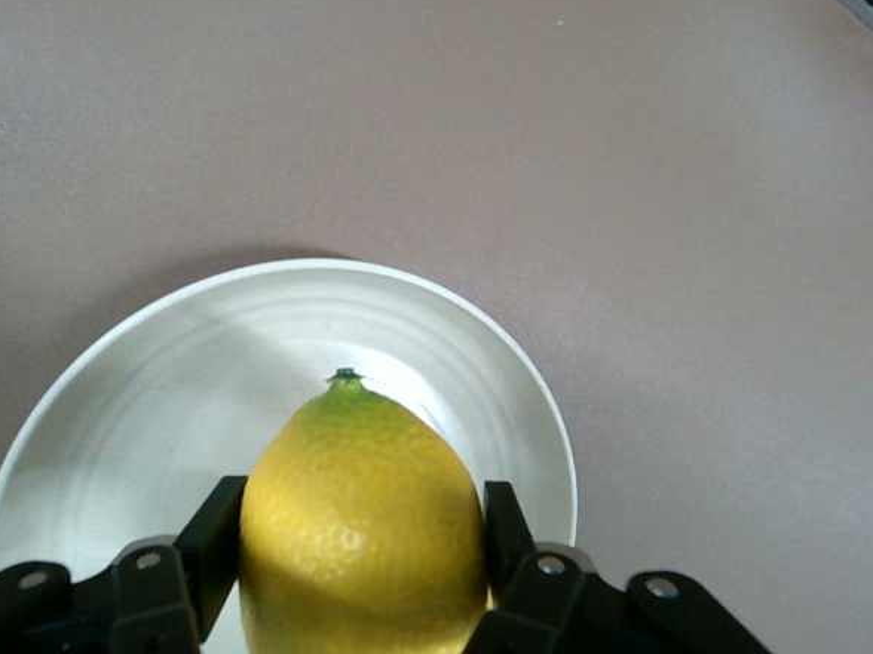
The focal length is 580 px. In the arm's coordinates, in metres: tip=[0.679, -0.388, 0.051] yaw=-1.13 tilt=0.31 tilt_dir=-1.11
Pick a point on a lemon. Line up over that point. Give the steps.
Lemon: at (360, 530)
Where the gripper would land: (366, 521)
Offset right in the image ≈ -0.011 m
Offset up in the image ≈ 0.019 m
Image right, in the arm's axes = (cos(yaw), sin(yaw)) = (cos(-1.13), sin(-1.13)) = (0.427, -0.904)
Image up, in the arm's axes = (-sin(yaw), cos(yaw)) = (0.904, 0.427)
Move = offset right × image right + offset up × image up = -0.011 × (0.427, -0.904) + 0.019 × (0.904, 0.427) = (0.012, 0.018) m
New position = tip + move = (0.679, -0.388) + (0.012, 0.018) = (0.691, -0.370) m
Distance to move = √(0.012² + 0.018²) = 0.022 m
Lined up to begin with (within 0.02 m)? 0.022 ≥ 0.02, so no
